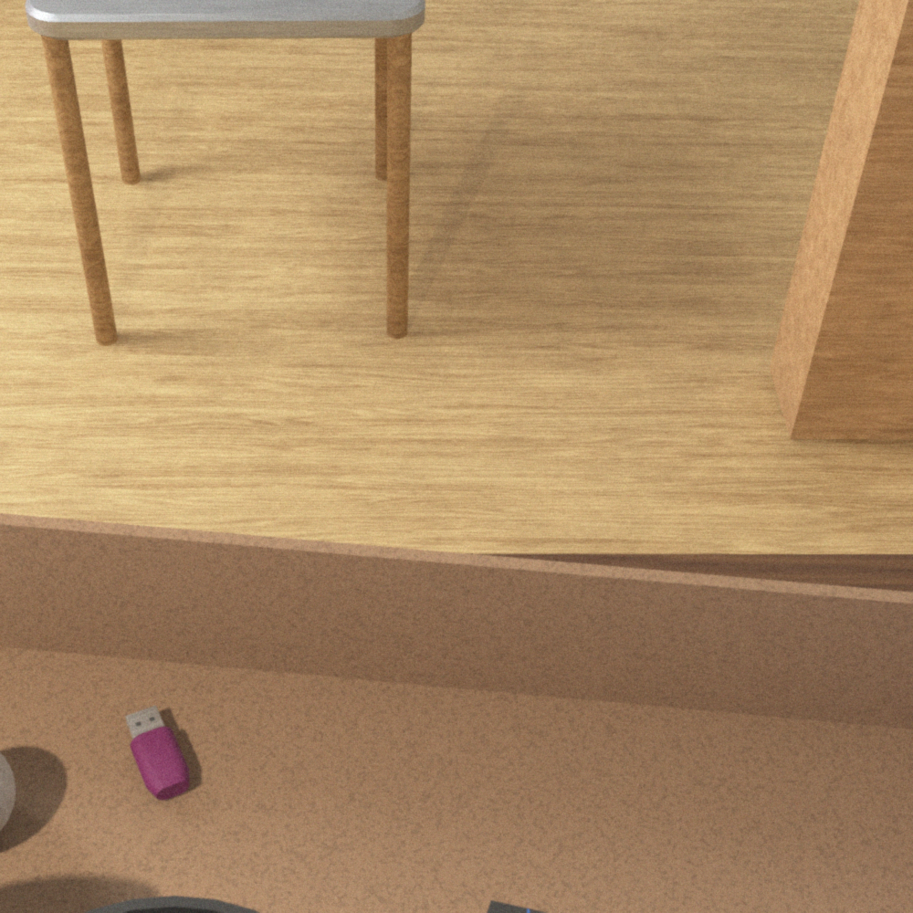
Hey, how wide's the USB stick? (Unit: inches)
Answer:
0.6 inches
